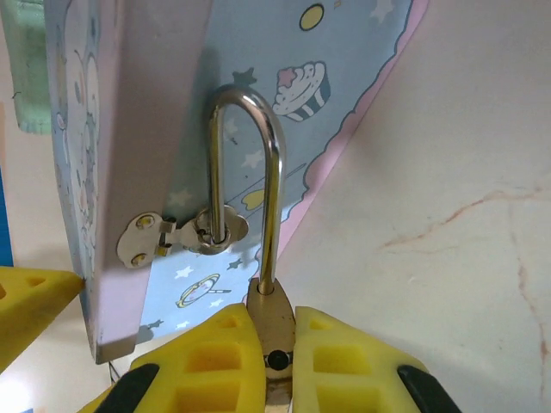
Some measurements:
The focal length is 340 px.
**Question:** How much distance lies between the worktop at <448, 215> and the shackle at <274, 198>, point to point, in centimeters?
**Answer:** Close to 4.6 cm.

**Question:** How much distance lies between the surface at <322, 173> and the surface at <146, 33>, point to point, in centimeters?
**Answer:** Close to 7.7 cm.

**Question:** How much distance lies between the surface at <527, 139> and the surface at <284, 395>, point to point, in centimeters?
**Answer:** Close to 7.7 cm.

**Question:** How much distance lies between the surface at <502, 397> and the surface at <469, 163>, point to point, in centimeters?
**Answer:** Close to 5.8 cm.

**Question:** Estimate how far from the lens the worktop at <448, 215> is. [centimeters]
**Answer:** It's about 8.8 cm away.

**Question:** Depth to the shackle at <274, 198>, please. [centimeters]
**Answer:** Roughly 8.3 cm.

